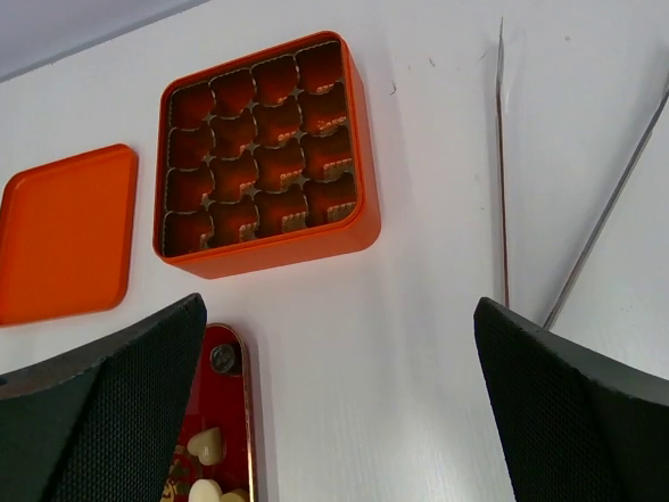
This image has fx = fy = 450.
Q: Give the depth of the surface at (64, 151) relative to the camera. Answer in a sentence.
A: The surface at (64, 151) appears at a camera distance of 53.1 centimetres.
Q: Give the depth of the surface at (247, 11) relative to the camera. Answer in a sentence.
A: The surface at (247, 11) appears at a camera distance of 50.5 centimetres.
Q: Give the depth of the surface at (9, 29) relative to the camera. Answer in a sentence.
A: The surface at (9, 29) appears at a camera distance of 56.5 centimetres.
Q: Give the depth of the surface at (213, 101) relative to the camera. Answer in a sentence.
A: The surface at (213, 101) appears at a camera distance of 41.4 centimetres.
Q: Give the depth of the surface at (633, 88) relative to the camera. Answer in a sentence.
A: The surface at (633, 88) appears at a camera distance of 34.0 centimetres.
